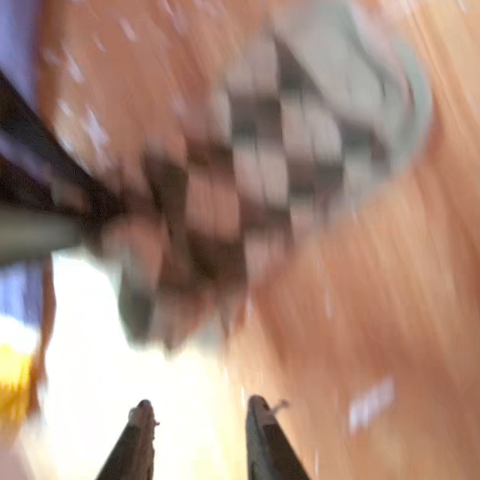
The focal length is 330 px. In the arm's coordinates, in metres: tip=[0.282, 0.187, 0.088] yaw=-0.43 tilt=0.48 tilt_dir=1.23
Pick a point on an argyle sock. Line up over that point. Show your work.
Argyle sock: at (290, 151)
Spot straight below the gripper: (205, 336)
Error right in the image ≈ 0.044 m
Error up in the image ≈ 0.089 m
Image right, in the arm's axes = (cos(yaw), sin(yaw)) = (cos(-0.43), sin(-0.43)) = (0.909, -0.417)
Image up, in the arm's axes = (-sin(yaw), cos(yaw)) = (0.417, 0.909)
Move = error right * image right + error up * image up = 0.044 * (0.909, -0.417) + 0.089 * (0.417, 0.909) = (0.077, 0.063) m
Goal = tip + move = (0.282, 0.187) + (0.077, 0.063) = (0.359, 0.250) m
Distance to move = sqrt(0.077^2 + 0.063^2) = 0.099 m
Lined up before moving (within 0.02 m)? 0.099 >= 0.02, so no
